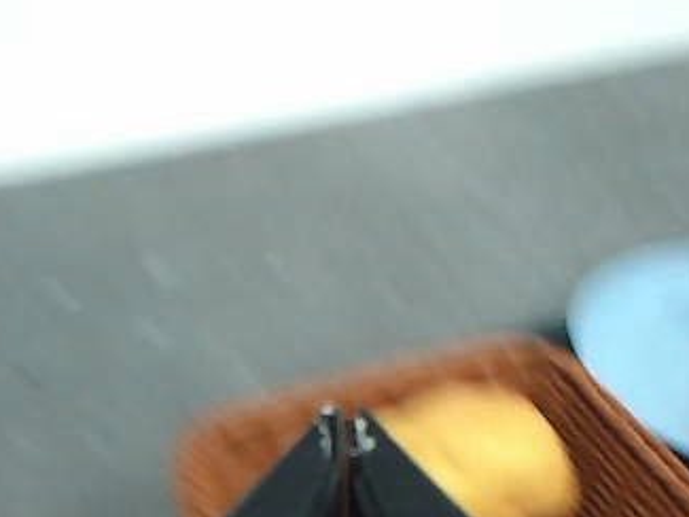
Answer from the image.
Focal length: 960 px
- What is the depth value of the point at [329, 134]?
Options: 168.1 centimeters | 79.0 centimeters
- 79.0 centimeters
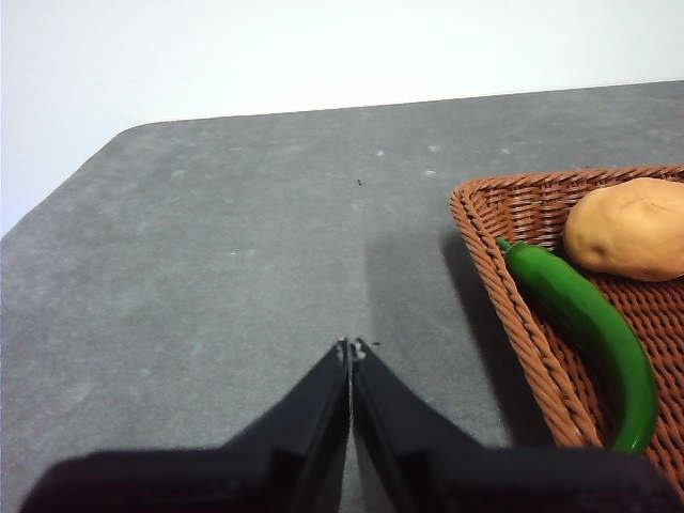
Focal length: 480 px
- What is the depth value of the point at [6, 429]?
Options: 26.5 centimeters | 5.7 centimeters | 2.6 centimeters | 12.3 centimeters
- 26.5 centimeters
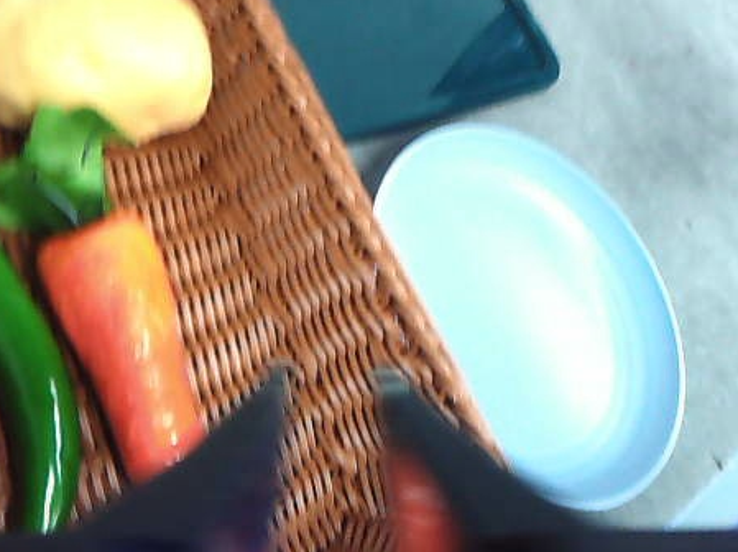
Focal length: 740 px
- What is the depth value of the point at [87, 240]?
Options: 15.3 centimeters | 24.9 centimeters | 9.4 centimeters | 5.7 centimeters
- 24.9 centimeters
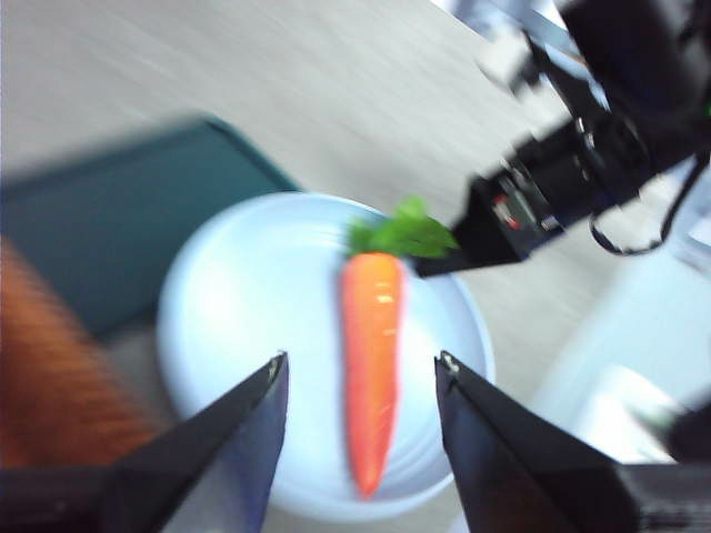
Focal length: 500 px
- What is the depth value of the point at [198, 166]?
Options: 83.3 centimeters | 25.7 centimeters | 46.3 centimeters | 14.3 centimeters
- 46.3 centimeters
